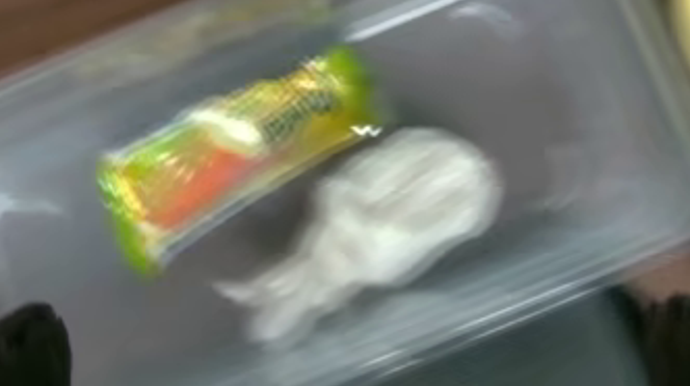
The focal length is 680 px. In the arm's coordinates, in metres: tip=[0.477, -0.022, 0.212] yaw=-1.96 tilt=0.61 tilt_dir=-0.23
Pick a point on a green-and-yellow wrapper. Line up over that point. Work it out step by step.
Green-and-yellow wrapper: pixel (250, 138)
Going straight down, the gripper lands at: (397, 245)
Offset right in the image ≈ -0.067 m
Offset up in the image ≈ 0.046 m
Image right, in the arm's axes = (cos(yaw), sin(yaw)) = (cos(-1.96), sin(-1.96)) = (-0.379, -0.925)
Image up, in the arm's axes = (-sin(yaw), cos(yaw)) = (0.925, -0.379)
Move = offset right × image right + offset up × image up = -0.067 × (-0.379, -0.925) + 0.046 × (0.925, -0.379) = (0.068, 0.045) m
New position = tip + move = (0.477, -0.022) + (0.068, 0.045) = (0.545, 0.023) m
Length of the move = √(0.068² + 0.045²) = 0.082 m
Already lined up (within 0.02 m)? 0.082 ≥ 0.02, so no
